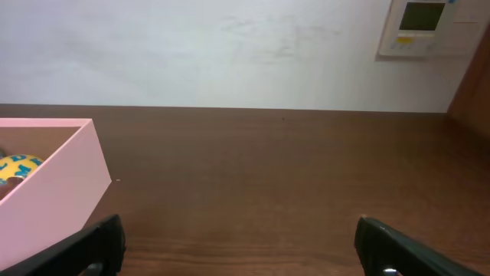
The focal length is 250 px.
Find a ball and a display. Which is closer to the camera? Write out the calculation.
Ball: pixel (16, 166), depth ≈ 28.7 cm
Display: pixel (423, 27), depth ≈ 52.6 cm
Compare the depths: 28.7 < 52.6
Closer to the camera: ball
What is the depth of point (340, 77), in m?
0.592
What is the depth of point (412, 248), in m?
0.068
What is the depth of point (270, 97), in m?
0.617
